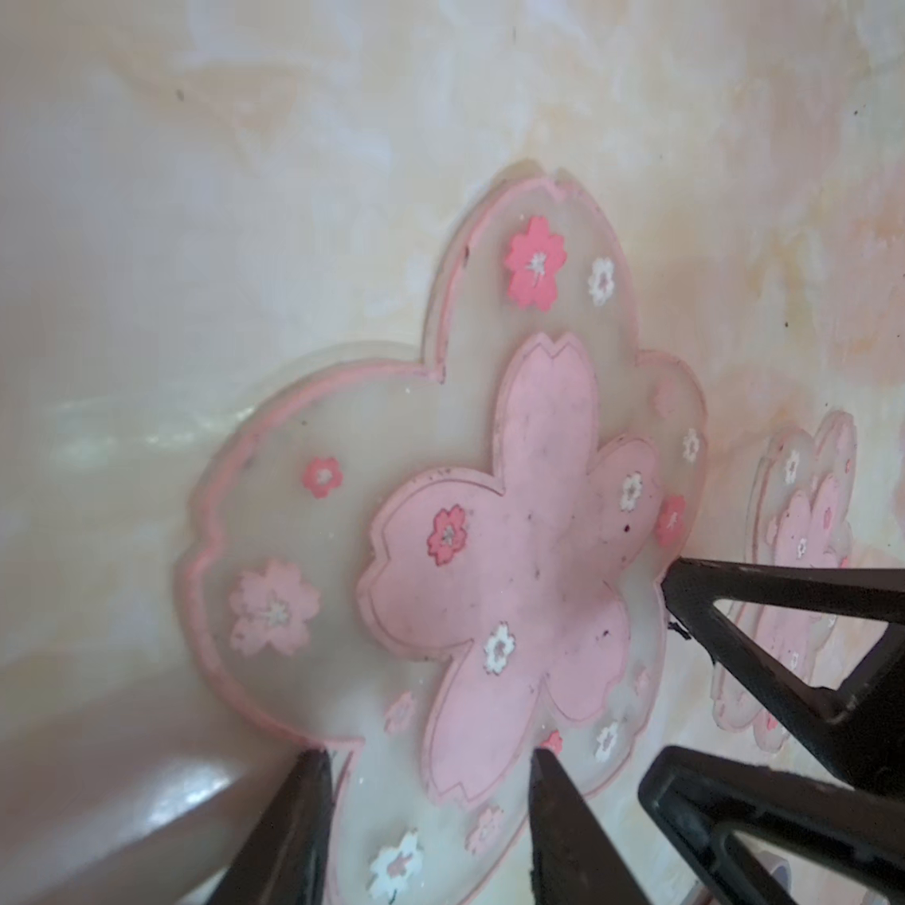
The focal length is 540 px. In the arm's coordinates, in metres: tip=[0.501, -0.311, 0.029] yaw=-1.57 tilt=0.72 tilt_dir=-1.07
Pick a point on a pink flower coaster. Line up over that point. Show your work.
Pink flower coaster: pixel (444, 546)
Going straight down, the gripper lands at: (378, 735)
Gap right in the image ~ 0.016 m
Gap up in the image ~ 0.034 m
Image right, in the arm's axes = (cos(yaw), sin(yaw)) = (cos(-1.57), sin(-1.57)) = (0.001, -1.000)
Image up, in the arm's axes = (-sin(yaw), cos(yaw)) = (1.000, 0.001)
Move = gap right * image right + gap up * image up = 0.016 * (0.001, -1.000) + 0.034 * (1.000, 0.001) = (0.034, -0.016) m
Goal = tip + move = (0.501, -0.311) + (0.034, -0.016) = (0.535, -0.327) m
Length of the move = sqrt(0.034**2 + (-0.016)**2) = 0.038 m
Lined up already (within 0.02 m)? 0.038 >= 0.02, so no
